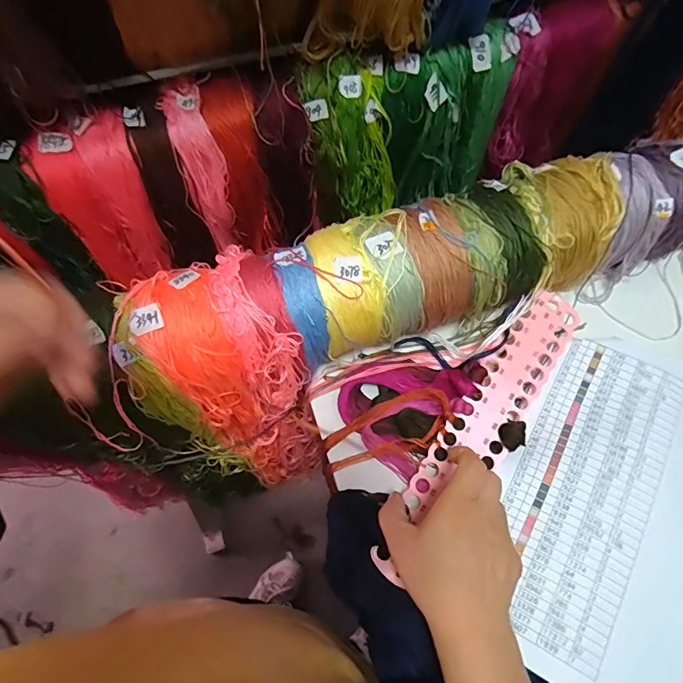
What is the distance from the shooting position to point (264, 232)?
49.5 centimetres

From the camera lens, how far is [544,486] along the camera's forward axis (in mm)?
379

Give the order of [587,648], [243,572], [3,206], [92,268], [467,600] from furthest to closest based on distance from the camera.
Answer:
[243,572], [92,268], [3,206], [587,648], [467,600]

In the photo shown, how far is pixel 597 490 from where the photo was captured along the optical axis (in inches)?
14.72

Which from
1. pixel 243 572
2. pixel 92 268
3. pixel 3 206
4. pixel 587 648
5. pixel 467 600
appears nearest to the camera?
pixel 467 600

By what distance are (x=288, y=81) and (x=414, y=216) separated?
0.165 meters

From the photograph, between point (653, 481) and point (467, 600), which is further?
point (653, 481)

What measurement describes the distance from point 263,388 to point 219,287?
0.334 ft

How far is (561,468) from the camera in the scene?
38.5cm

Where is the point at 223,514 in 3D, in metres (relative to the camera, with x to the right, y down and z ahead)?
(-0.336, 0.494, 1.238)

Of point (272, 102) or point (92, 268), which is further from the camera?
point (92, 268)

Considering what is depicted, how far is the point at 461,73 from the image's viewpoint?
443 mm

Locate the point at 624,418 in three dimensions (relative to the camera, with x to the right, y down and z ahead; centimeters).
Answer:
(24.8, 6.9, 40.4)

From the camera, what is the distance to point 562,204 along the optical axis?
401 millimetres

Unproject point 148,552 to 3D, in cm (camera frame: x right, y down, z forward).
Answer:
(-53.4, 58.2, 118.6)

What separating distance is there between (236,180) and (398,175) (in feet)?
0.616

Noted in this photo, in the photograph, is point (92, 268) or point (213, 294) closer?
point (213, 294)

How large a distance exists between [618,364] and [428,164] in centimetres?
28.9

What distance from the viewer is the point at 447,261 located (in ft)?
1.237

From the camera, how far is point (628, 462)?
38.4cm

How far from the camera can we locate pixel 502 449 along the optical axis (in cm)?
39.1

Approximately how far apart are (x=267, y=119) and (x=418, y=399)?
0.926ft

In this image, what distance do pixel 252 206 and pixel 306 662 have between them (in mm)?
404
